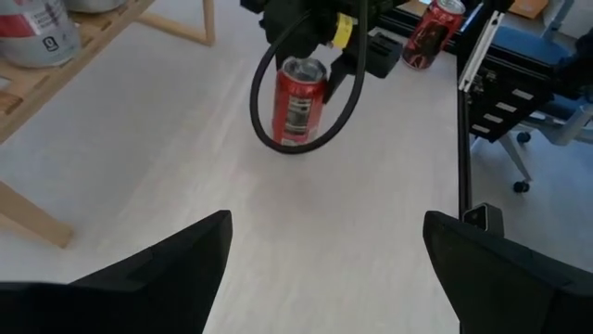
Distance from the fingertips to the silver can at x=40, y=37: 24.9 cm.
